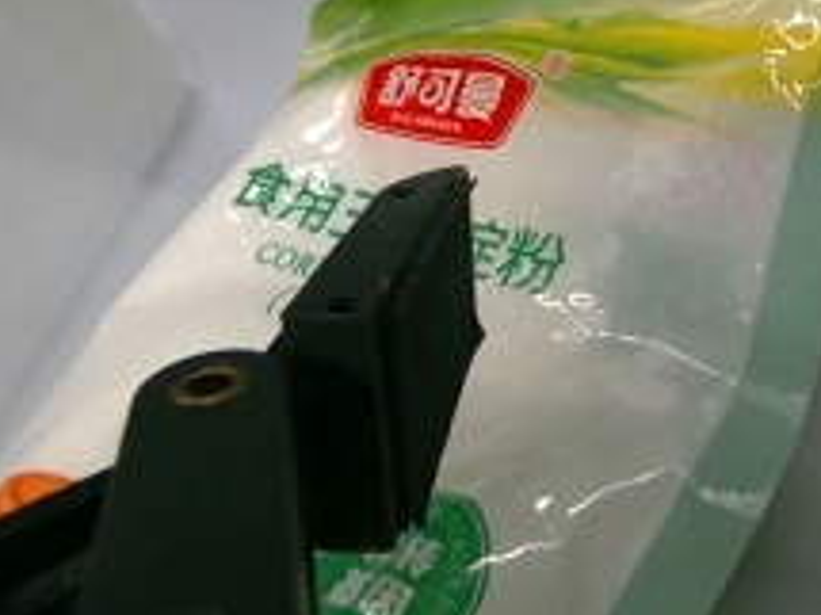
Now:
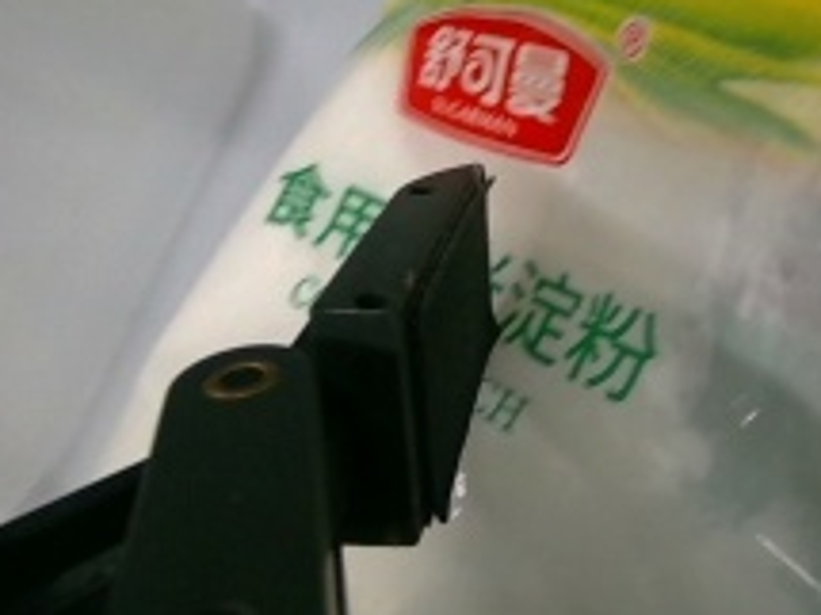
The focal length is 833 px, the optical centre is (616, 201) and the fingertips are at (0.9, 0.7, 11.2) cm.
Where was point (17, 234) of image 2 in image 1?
out of view
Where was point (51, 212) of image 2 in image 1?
out of view
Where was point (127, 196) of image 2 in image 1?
[63, 219]
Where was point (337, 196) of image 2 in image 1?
[298, 184]
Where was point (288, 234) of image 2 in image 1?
[254, 213]
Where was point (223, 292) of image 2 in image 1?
[186, 258]
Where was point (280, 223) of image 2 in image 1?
[246, 205]
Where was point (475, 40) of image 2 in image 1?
[429, 71]
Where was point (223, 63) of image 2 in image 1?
[154, 118]
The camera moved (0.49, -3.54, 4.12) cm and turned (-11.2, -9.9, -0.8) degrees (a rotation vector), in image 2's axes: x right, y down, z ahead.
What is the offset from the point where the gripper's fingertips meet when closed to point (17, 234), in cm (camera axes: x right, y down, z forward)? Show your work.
Same point in image 1: out of view, so can't triangulate
Depth by eye ≈ 14.8 cm
Right of the camera ≈ -10.8 cm
Down from the camera ≈ 0.6 cm
Offset = (right, down, depth) − fingertips = (-10.8, 0.6, 14.8) − (0.9, 0.7, 11.2) = (-11.7, -0.1, 3.6) cm
Between the fingers? no
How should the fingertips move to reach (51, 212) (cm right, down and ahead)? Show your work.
Same point in image 1: out of view, so can't triangulate
Depth by eye ≈ 15.3 cm
Right of the camera = (x − centre x) × depth ÷ focal length = (51 − 616) × 15.3 ÷ 833 = -10.4 cm
Down from the camera = (y − centre y) × depth ÷ focal length = (212 − 201) × 15.3 ÷ 833 = 0.2 cm
Offset = (right, down, depth) − fingertips = (-10.4, 0.2, 15.3) − (0.9, 0.7, 11.2) = (-11.3, -0.5, 4.1) cm
Between the fingers? no
